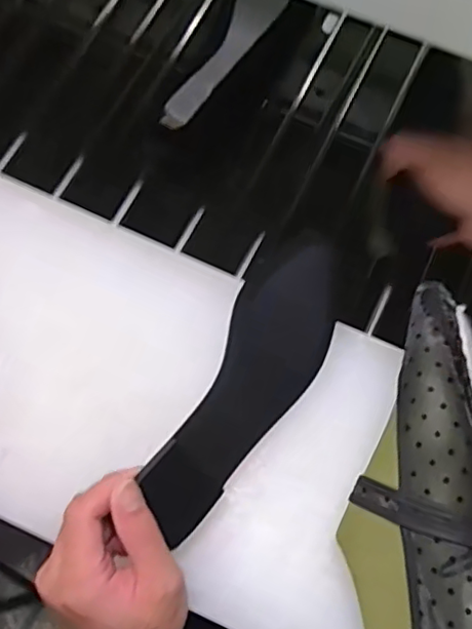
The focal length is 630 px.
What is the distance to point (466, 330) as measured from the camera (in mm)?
442

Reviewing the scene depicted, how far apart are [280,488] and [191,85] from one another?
36.3cm

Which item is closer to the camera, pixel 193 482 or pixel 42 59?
pixel 193 482

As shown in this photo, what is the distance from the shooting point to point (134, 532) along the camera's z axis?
381mm

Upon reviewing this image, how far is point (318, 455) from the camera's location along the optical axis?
461mm

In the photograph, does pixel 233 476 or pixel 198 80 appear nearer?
pixel 233 476

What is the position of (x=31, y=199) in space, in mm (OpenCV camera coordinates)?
(-177, -97, 583)

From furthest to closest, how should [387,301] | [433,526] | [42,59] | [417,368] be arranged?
[42,59] → [387,301] → [417,368] → [433,526]

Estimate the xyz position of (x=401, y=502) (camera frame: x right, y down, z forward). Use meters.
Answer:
(0.104, 0.118, 0.377)

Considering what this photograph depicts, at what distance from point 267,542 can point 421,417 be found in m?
0.143

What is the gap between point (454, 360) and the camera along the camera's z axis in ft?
1.302

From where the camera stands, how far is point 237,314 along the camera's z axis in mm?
458

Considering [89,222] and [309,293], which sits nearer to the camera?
[309,293]

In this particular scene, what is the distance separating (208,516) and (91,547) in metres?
0.088

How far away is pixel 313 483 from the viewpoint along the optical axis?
453 mm

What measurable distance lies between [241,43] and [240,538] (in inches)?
17.06

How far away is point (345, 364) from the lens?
48.6 centimetres

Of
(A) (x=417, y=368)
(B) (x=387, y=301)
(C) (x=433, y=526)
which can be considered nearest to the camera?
(C) (x=433, y=526)

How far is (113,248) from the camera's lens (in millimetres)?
552

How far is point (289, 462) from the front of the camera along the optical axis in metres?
0.455

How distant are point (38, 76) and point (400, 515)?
53.6 cm

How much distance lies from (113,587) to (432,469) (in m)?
0.207

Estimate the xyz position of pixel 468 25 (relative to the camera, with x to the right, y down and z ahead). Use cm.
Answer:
(11.6, -14.1, 32.1)
